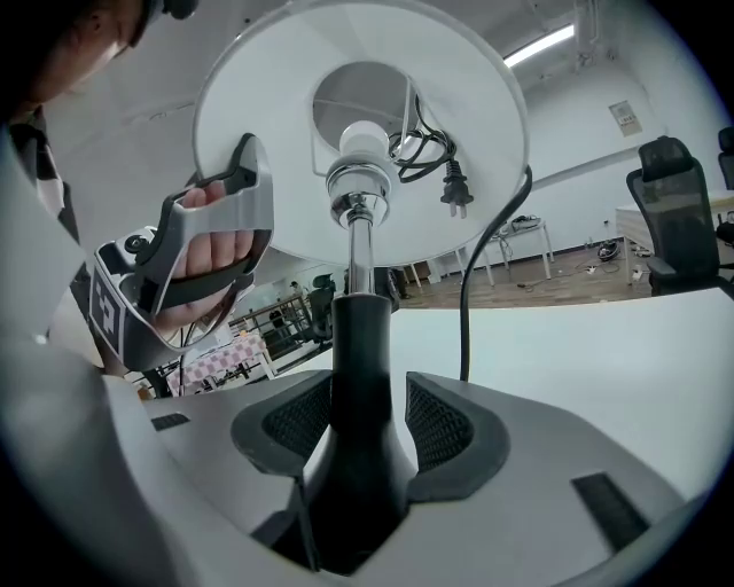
<question>From the camera's viewpoint, is point (x=521, y=282) closer in than point (x=517, y=274)? Answer yes or no.</question>
<answer>Yes</answer>
<question>Quick check: how far is point (x=517, y=274) from point (x=406, y=357)? Use m.</question>
<answer>I'd say 3.16 meters.</answer>
<question>Using depth, how far is point (x=485, y=333) from point (x=521, y=282)? Use m.</question>
<answer>It comes to 2.63 meters.</answer>
<question>Depth to point (x=522, y=311), please. Use m.</question>
<answer>That's 0.32 meters.</answer>
<question>What's the as-the-crow-flies distance from point (x=321, y=317) to point (x=525, y=224)? Use m.</question>
<answer>Estimated: 3.00 meters.</answer>
<question>Point (x=525, y=224) — depth? Use m.</question>
<answer>I'd estimate 1.81 meters.</answer>
<question>what is distance of point (x=321, y=317) to the camera
Use m.</question>
<answer>2.12 meters or so.</answer>
